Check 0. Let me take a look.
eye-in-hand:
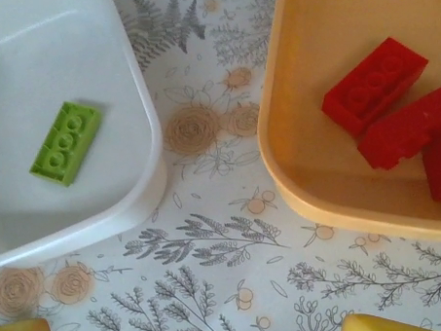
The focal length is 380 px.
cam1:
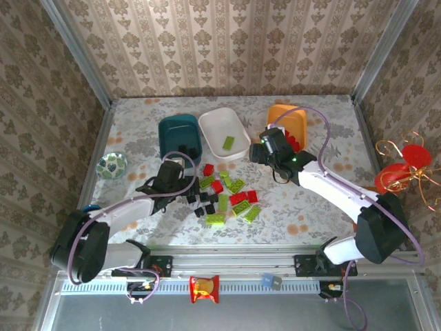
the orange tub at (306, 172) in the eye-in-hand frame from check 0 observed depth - 26.6 cm
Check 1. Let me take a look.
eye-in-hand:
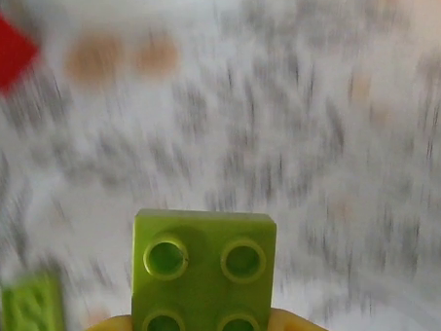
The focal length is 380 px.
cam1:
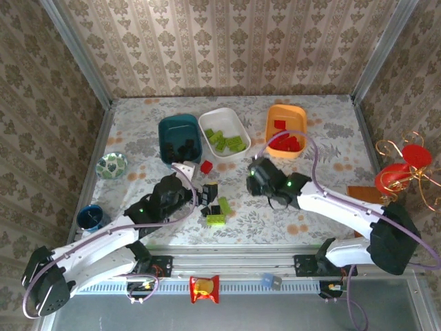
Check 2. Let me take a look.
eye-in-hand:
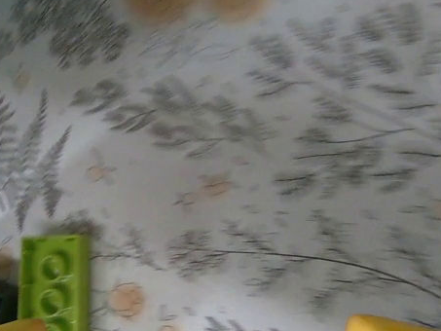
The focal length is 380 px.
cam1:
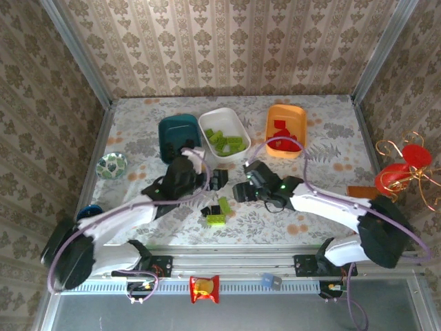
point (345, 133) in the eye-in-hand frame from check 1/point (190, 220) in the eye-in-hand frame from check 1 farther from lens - point (345, 133) in the eye-in-hand frame from check 1
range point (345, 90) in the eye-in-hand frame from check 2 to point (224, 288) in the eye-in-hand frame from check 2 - 10.7 cm
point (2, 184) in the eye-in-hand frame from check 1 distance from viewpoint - 23.1 cm
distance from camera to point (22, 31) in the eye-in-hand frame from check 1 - 25.5 cm
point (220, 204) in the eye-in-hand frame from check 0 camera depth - 26.7 cm
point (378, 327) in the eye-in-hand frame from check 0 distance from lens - 8.2 cm
